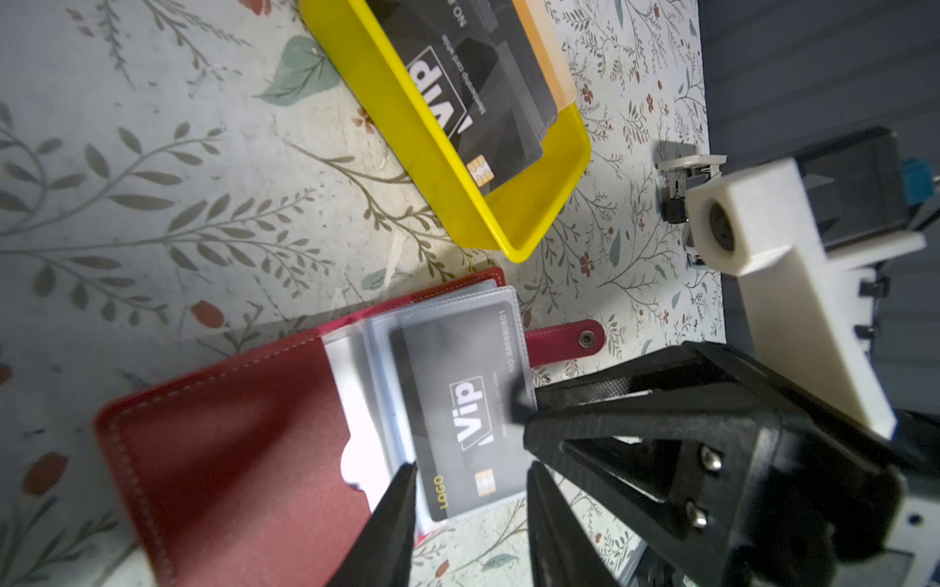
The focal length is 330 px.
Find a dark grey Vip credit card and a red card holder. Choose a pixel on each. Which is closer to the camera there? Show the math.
Dark grey Vip credit card: at (458, 368), depth: about 12.6 cm
Red card holder: at (223, 445), depth: about 10.1 cm
Comparison: 10.1 < 12.6
Closer: red card holder
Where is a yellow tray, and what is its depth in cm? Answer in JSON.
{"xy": [452, 192], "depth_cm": 13.3}
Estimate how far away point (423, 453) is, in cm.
12.9
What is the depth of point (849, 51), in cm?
39.7
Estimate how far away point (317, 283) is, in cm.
12.7
